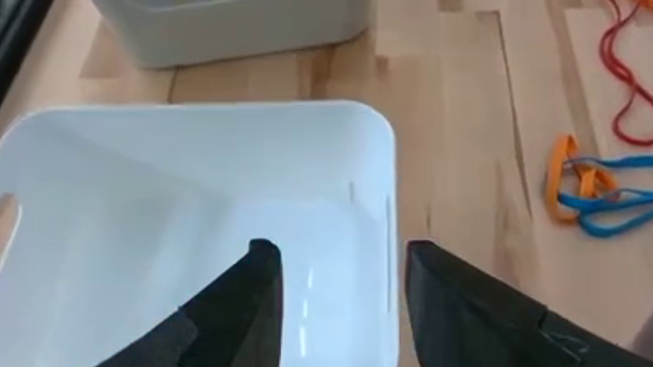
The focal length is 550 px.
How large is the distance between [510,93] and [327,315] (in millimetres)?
186

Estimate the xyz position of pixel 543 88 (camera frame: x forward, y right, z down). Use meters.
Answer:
(0.356, 0.138, -0.061)

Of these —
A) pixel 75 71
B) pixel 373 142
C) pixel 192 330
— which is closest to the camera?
pixel 192 330

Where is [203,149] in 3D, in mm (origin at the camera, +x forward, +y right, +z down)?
(288, -66, -18)

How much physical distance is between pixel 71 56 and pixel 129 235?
0.178 m

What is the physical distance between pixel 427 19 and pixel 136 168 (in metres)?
0.231

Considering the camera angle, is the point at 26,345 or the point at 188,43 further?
the point at 188,43

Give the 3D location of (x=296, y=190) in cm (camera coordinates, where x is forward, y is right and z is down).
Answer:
(31.3, -1.7, 0.4)

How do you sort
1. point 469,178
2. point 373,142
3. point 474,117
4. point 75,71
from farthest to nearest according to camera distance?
1. point 75,71
2. point 474,117
3. point 469,178
4. point 373,142

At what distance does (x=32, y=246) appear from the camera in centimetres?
28.0

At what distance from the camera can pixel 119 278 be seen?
11.94 inches

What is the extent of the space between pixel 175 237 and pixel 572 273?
0.711ft

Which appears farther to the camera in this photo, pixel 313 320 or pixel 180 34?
pixel 180 34

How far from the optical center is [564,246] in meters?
0.300

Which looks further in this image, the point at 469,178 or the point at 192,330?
the point at 469,178

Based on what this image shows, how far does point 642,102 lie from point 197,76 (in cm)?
29.1

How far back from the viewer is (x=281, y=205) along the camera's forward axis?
1.048 feet

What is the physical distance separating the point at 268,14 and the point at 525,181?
7.49 inches

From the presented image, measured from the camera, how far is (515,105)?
35.0 centimetres

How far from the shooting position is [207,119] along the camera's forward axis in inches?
10.56

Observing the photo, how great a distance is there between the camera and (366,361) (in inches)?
10.63

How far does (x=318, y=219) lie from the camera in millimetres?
314

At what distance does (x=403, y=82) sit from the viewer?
0.368 m
